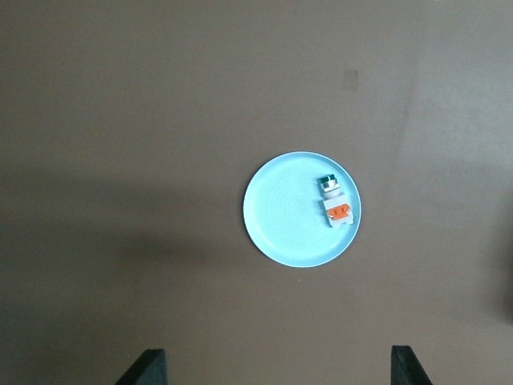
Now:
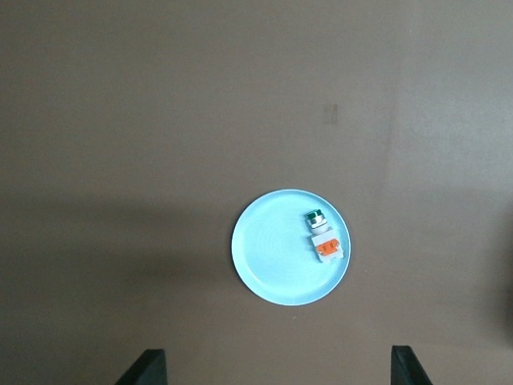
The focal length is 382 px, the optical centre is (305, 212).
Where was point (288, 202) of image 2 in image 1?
[302, 165]
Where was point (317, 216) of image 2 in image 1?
[330, 180]
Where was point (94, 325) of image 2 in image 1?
[103, 275]
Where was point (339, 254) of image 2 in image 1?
[349, 220]
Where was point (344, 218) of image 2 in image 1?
[356, 184]
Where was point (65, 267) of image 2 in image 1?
[76, 216]
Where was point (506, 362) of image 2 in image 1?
[503, 338]
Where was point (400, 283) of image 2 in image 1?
[406, 253]
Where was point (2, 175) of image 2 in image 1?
[18, 120]
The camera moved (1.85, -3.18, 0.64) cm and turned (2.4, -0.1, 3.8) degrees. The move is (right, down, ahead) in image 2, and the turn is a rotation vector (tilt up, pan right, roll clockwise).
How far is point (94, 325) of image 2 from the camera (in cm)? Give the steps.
Same point in image 1: (103, 275)
Lens distortion: small
Without the rotation = (103, 275) rotated by (-2.4, 0.1, -3.8) degrees = (107, 305)
Parallax in y = 305 − 325 = -20 px
Pixels from centre = 305 − 212 = 93 px
Depth = (focal length × move down − pixels from centre × move ahead) ÷ parallax = (382 × (-3.18) − 93 × 0.64) ÷ (-20) = (-1214.76 − 59.52) ÷ (-20) = -1274.28 ÷ (-20) = 63.7 cm
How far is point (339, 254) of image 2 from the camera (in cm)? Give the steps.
Same point in image 1: (349, 220)
Lens distortion: small
Without the rotation = (349, 220) rotated by (-2.4, 0.1, -3.8) degrees = (351, 233)
Parallax in y = 233 − 254 = -21 px
Pixels from centre = 233 − 212 = 21 px
Depth = (focal length × move down − pixels from centre × move ahead) ÷ parallax = (382 × (-3.18) − 21 × 0.64) ÷ (-21) = (-1214.76 − 13.44) ÷ (-21) = -1228.2 ÷ (-21) = 58.5 cm
